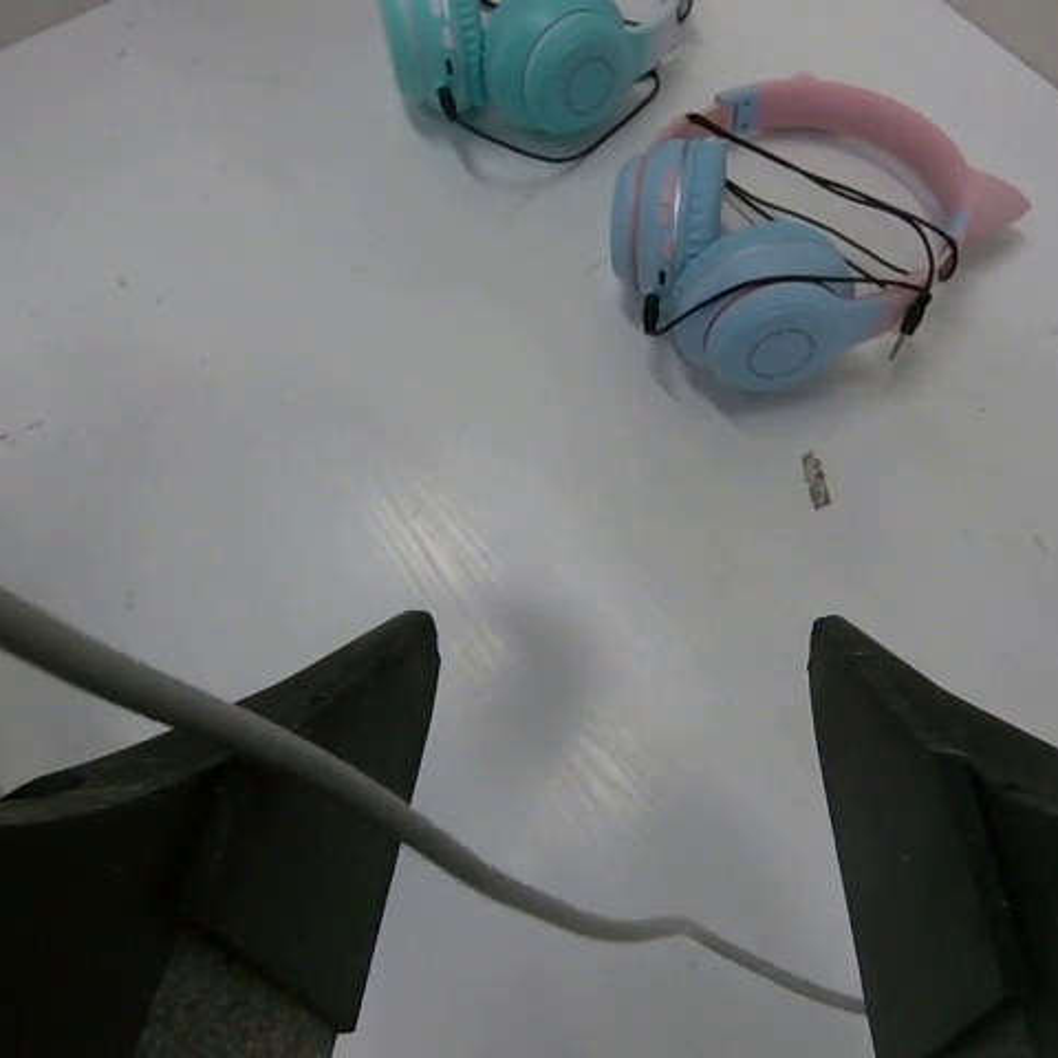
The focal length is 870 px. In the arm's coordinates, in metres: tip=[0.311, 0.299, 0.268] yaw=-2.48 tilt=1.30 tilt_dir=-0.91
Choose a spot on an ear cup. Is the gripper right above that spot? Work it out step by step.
Ear cup: pixel (560, 71)
Spot straight below the gripper: (634, 806)
Gap right in the image ≈ -0.044 m
Gap up in the image ≈ 0.374 m
Image right, in the arm's axes = (cos(yaw), sin(yaw)) = (cos(-2.48), sin(-2.48)) = (-0.789, -0.614)
Image up, in the arm's axes = (-sin(yaw), cos(yaw)) = (0.614, -0.789)
Move = gap right × image right + gap up × image up = -0.044 × (-0.789, -0.614) + 0.374 × (0.614, -0.789) = (0.264, -0.268) m
Goal = tip + move = (0.311, 0.299) + (0.264, -0.268) = (0.575, 0.031) m
Length of the move = √(0.264² + (-0.268)²) = 0.376 m
Lined up (within 0.02 m)? 0.376 ≥ 0.02, so no
